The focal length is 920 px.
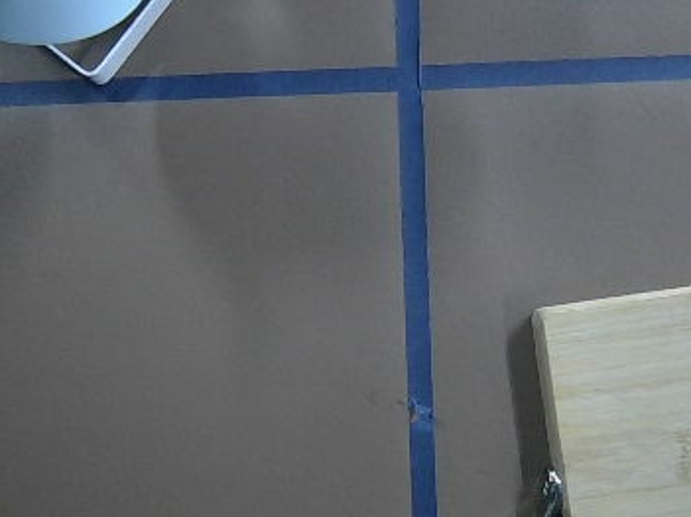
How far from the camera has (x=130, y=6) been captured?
0.289 meters

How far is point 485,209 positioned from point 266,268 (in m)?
0.090

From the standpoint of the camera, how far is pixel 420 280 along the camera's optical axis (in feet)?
1.191

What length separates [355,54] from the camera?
370 millimetres

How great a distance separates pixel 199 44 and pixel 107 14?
3.57 inches

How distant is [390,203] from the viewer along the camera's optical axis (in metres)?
0.366

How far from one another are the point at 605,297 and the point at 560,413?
49 mm

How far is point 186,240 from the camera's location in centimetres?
36.5

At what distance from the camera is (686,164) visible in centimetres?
36.6

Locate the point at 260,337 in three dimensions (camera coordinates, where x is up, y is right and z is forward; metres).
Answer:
(-0.031, -0.034, 0.362)

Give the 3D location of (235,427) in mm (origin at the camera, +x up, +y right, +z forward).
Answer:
(-67, -44, 359)

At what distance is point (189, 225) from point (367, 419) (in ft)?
0.343

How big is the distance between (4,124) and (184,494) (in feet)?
0.536

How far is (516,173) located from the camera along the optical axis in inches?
14.41

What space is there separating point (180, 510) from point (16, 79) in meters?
0.183

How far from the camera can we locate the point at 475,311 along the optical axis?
36.2 cm

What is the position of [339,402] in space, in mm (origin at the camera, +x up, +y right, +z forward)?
(-57, -2, 360)

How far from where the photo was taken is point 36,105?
0.369m
